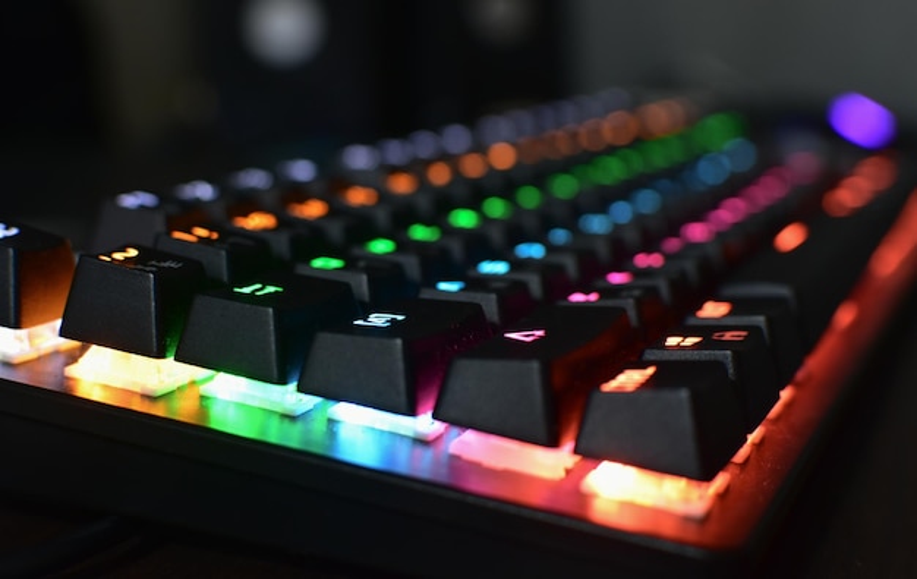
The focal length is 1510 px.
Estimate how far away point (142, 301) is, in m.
0.197
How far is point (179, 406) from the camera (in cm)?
19.0
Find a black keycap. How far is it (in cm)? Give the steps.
Pixel: (535, 373)
Edge pixels: (446, 421), (629, 323)
Apparent size = sqrt((629 - 446)^2 + (421 - 323)^2) = 208 px
True size: about 2.5 cm
Depth = focal length * true size / apparent size = 1510 * 2.5 / 208 = 18.1 cm
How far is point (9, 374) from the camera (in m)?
0.198
